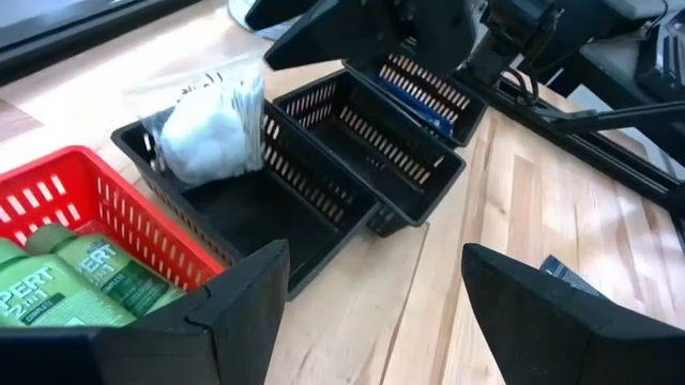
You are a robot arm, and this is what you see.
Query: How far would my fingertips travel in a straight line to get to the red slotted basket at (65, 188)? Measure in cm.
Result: About 20.0 centimetres.
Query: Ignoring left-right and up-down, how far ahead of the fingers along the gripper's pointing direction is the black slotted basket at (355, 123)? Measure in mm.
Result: 275 millimetres.
